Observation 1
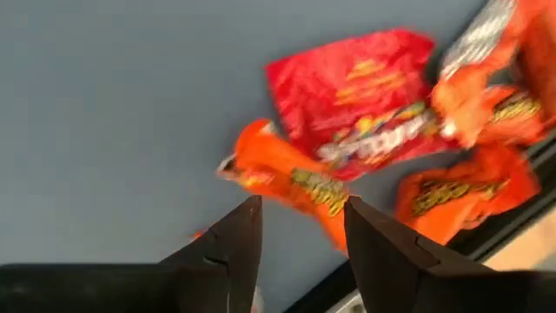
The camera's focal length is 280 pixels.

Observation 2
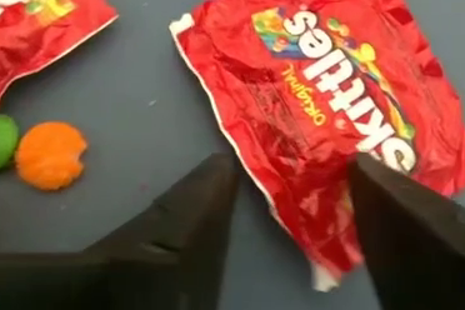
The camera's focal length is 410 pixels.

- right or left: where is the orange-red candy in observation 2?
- left
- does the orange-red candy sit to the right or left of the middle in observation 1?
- right
